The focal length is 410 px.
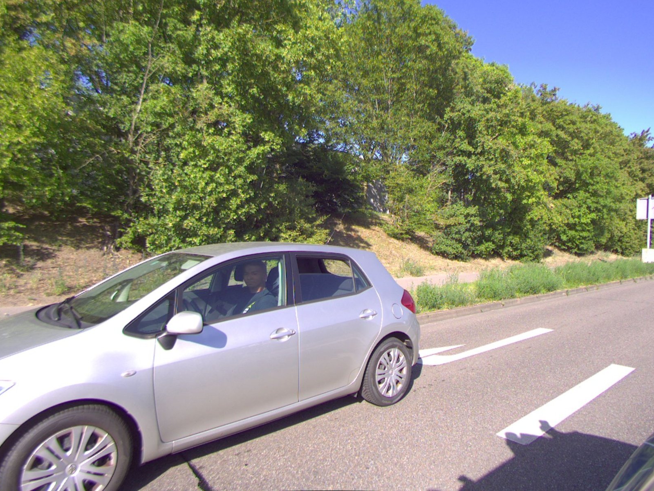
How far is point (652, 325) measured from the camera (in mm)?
7649

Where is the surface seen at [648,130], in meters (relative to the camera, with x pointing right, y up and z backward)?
(29.73, 10.24, -37.18)

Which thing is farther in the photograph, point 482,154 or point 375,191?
point 375,191

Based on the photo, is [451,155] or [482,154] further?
[451,155]

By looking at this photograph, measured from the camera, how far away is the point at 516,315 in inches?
341

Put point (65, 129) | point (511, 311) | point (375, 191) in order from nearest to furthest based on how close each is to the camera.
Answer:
point (511, 311) < point (65, 129) < point (375, 191)

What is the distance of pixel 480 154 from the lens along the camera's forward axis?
16.3 meters

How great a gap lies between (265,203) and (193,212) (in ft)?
10.7

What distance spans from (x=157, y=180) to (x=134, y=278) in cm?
688

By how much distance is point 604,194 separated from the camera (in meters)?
26.1

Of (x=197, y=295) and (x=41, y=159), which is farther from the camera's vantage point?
(x=41, y=159)

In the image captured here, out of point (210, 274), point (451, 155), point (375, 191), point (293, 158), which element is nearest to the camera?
point (210, 274)

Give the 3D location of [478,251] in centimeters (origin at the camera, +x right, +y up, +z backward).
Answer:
(753, -29, -2009)

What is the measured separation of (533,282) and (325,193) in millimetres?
9202

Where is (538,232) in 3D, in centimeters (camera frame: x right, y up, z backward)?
(1100, 66, -2102)

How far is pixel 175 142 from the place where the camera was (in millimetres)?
10487

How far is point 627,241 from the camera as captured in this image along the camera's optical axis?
3359cm

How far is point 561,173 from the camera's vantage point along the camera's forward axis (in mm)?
26497

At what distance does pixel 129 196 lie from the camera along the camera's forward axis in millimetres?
10288

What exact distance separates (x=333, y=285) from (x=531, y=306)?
7.63 metres

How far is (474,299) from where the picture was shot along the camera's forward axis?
930cm

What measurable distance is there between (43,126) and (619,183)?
1273 inches

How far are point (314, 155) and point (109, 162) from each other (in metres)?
8.27
